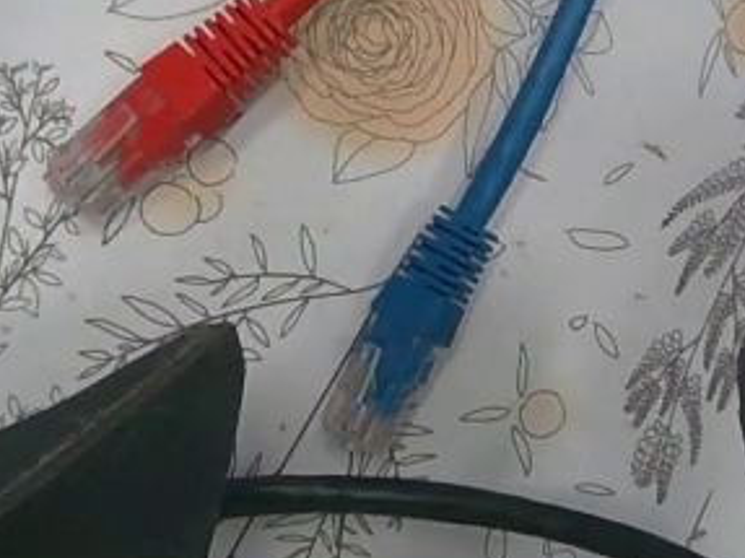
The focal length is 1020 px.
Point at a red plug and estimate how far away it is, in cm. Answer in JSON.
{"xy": [190, 92], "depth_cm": 15.7}
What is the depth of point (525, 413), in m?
0.19
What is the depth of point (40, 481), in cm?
8.9
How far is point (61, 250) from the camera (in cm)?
16.4
